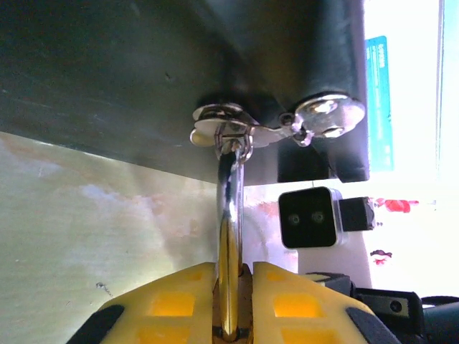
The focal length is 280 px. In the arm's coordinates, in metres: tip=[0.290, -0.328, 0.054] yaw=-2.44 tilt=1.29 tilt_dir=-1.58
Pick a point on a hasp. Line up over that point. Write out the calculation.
Hasp: at (229, 132)
Going straight down, the gripper lands at: (140, 258)
Error right in the image: about -0.040 m, ignoring height (the point only appears right of the landing spot because of the viewpoint)
Error up in the image: about 0.027 m
Image right, in the arm's axes = (cos(yaw), sin(yaw)) = (cos(-2.44), sin(-2.44)) = (-0.764, -0.645)
Image up, in the arm's axes = (-sin(yaw), cos(yaw)) = (0.645, -0.764)
Move = error right * image right + error up * image up = -0.040 * (-0.764, -0.645) + 0.027 * (0.645, -0.764) = (0.048, 0.005) m
Target = tip + move = (0.290, -0.328) + (0.048, 0.005) = (0.338, -0.323) m
Distance to move = sqrt(0.048^2 + 0.005^2) = 0.048 m
Lined up already (within 0.02 m)? 0.048 >= 0.02, so no
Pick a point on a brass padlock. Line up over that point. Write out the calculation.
Brass padlock: at (229, 294)
Going straight down, the gripper lands at: (140, 258)
Error right in the image: about -0.028 m, ignoring height (the point only appears right of the landing spot because of the viewpoint)
Error up in the image: about -0.007 m
Image right, in the arm's axes = (cos(yaw), sin(yaw)) = (cos(-2.44), sin(-2.44)) = (-0.764, -0.645)
Image up, in the arm's axes = (-sin(yaw), cos(yaw)) = (0.645, -0.764)
Move = error right * image right + error up * image up = -0.028 * (-0.764, -0.645) + (-0.007) * (0.645, -0.764) = (0.017, 0.023) m
Target = tip + move = (0.290, -0.328) + (0.017, 0.023) = (0.307, -0.305) m
Distance to move = sqrt(0.017^2 + 0.023^2) = 0.029 m
Lined up already (within 0.02 m)? 0.029 >= 0.02, so no
